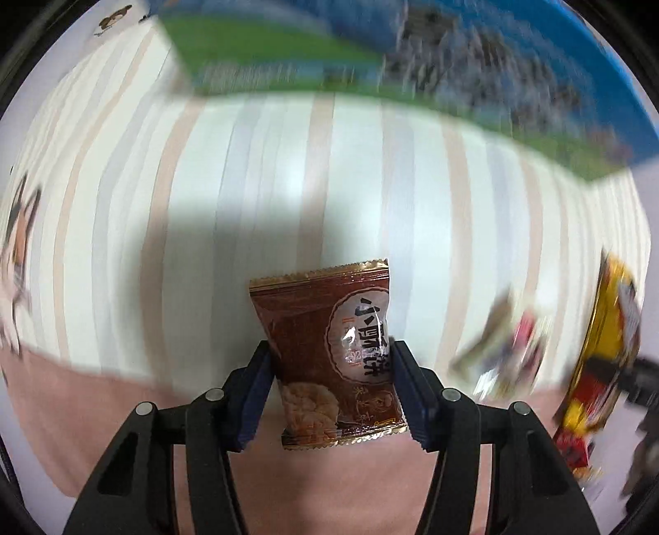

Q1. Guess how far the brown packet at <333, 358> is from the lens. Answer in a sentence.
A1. From the lens, the brown packet at <333, 358> is about 10.1 cm away.

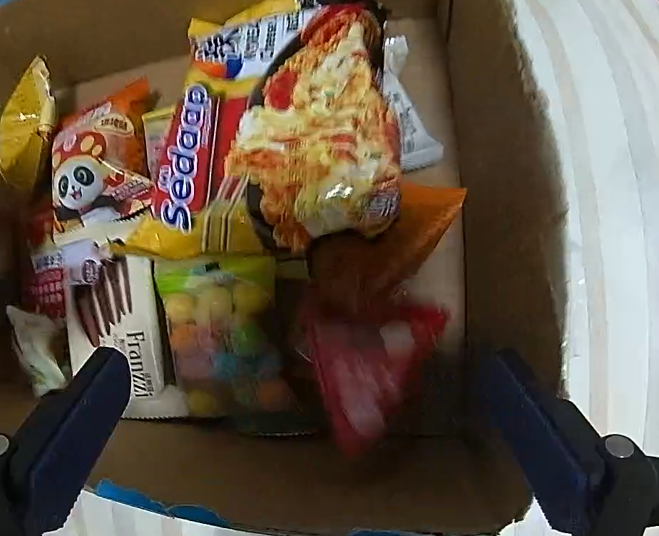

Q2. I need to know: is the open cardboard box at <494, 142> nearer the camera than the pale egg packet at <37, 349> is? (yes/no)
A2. yes

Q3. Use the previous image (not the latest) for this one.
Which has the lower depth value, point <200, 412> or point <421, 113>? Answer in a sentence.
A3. Of the two, point <200, 412> and point <421, 113>, the one nearest the camera is point <200, 412>.

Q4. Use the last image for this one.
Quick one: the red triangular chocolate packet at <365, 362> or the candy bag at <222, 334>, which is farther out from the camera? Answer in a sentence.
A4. Of the candy bag at <222, 334> and the red triangular chocolate packet at <365, 362>, the more remote from the camera is the candy bag.

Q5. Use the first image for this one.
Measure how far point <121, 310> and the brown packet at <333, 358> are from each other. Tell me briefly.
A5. Straight-line distance, point <121, 310> to the brown packet at <333, 358>: 12.2 cm.

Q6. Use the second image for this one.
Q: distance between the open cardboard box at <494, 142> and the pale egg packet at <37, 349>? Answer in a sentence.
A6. In the real scene, the open cardboard box at <494, 142> and the pale egg packet at <37, 349> are separated by 27.7 cm, point to point.

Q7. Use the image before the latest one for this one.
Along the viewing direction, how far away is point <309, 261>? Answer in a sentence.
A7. The estimated depth of point <309, 261> from the camera is 11.5 cm.

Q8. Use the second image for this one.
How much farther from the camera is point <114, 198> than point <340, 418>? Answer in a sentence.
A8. With point <340, 418> set to zero depth, point <114, 198> sits at 6.6 cm.

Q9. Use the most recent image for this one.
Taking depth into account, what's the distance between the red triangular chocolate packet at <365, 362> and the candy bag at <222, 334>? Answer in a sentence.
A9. The direct distance between the red triangular chocolate packet at <365, 362> and the candy bag at <222, 334> works out to 7.9 cm.

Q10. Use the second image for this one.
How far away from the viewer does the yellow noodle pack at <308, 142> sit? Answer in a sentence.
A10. Seen from the camera, the yellow noodle pack at <308, 142> lies at a depth of 15.8 cm.

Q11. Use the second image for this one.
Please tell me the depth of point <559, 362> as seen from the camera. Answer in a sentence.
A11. The picture puts point <559, 362> at a depth of 10.9 cm.

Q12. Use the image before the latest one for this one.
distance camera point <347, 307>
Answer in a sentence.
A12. The camera is separated from point <347, 307> by 10.1 cm.

